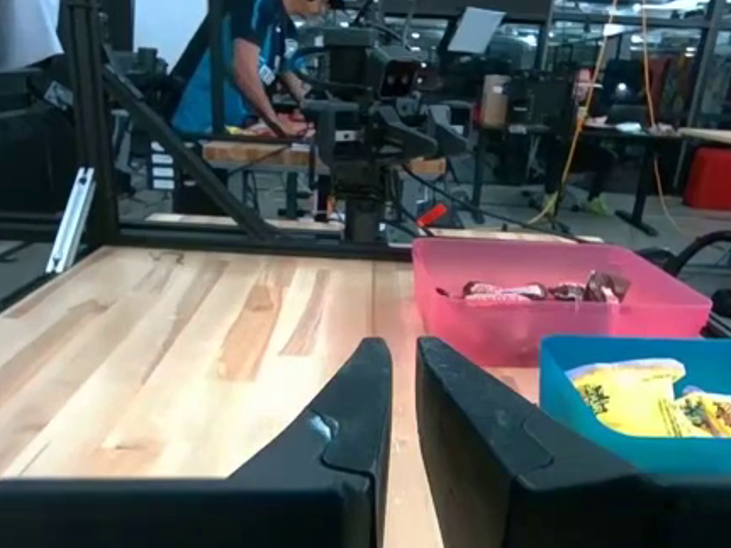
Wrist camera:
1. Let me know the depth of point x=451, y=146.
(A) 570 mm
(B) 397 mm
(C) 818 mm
(A) 570 mm
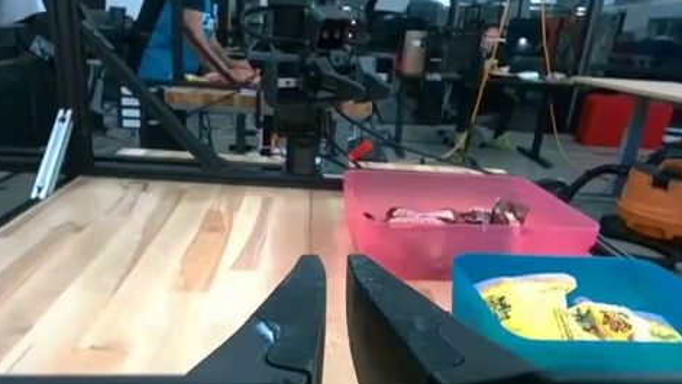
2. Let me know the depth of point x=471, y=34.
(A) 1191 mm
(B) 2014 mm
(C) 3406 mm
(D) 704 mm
(C) 3406 mm
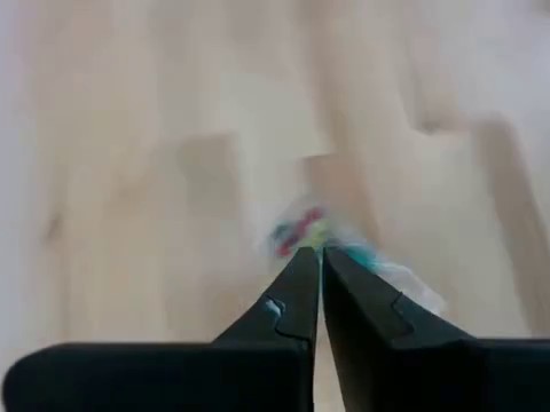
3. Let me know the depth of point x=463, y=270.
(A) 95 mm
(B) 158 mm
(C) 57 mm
(B) 158 mm
